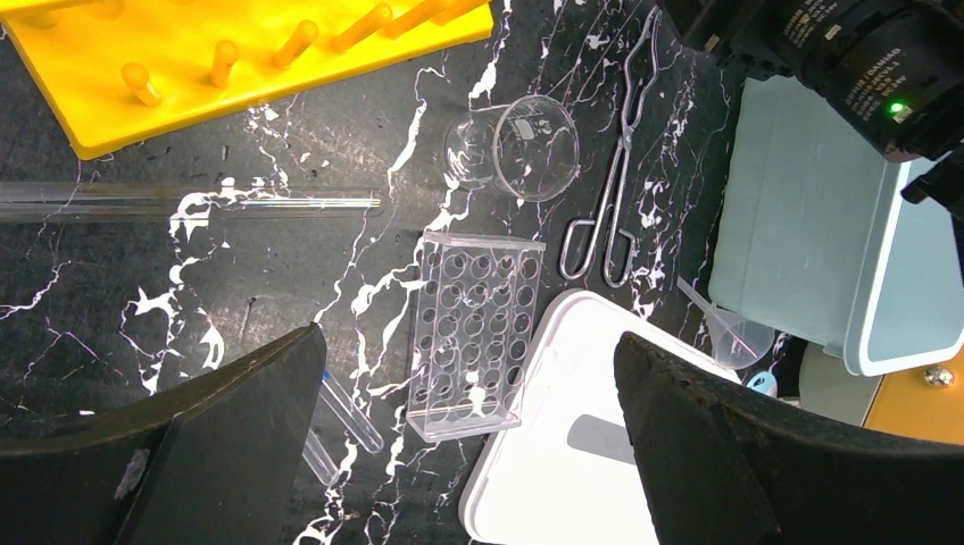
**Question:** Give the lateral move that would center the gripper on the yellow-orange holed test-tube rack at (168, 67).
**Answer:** Left by 139 millimeters

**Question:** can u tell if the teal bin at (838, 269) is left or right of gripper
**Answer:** Right

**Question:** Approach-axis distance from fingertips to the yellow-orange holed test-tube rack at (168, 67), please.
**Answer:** Approximately 137 millimeters

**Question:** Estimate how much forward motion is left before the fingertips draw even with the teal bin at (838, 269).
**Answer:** Approximately 152 millimeters

